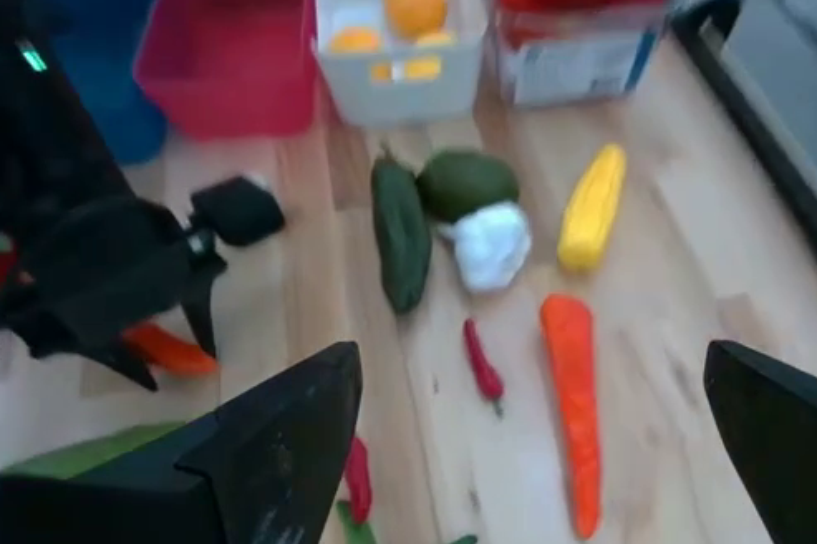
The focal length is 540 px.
[request] If the photo were rotated 90 degrees clockwise, which would be further right: the yellow squash or the long orange carrot?
A) the yellow squash B) the long orange carrot
[reply] A
[request] If you cut the photo in half but wanted to keep the yellow squash, which half would you throw away, right or left?
A) left B) right
[reply] A
